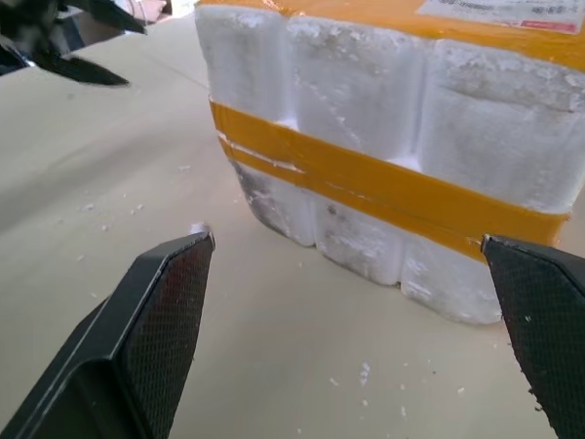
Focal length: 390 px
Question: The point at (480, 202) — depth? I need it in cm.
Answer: 19.2 cm

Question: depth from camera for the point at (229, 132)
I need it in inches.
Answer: 11.7 in

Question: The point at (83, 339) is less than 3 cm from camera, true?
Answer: no

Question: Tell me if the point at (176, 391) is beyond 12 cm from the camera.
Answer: no

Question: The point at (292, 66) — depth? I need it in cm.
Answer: 21.7 cm

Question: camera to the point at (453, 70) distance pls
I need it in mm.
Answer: 160 mm

